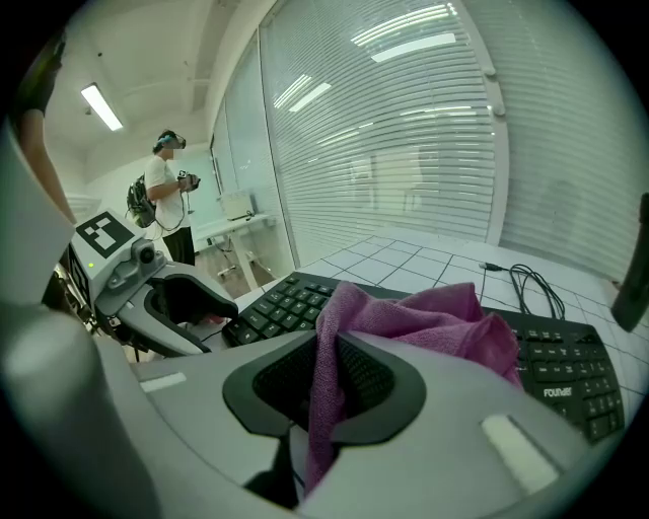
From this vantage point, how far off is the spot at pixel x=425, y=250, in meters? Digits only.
0.304
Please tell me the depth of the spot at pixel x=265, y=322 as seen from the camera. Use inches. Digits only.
5.9
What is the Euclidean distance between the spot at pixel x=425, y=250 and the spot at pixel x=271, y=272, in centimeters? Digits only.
173.6
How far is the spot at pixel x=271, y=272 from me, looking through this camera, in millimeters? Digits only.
1789
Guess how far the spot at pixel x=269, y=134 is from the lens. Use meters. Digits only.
0.821
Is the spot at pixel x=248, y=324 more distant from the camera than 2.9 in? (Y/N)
Y
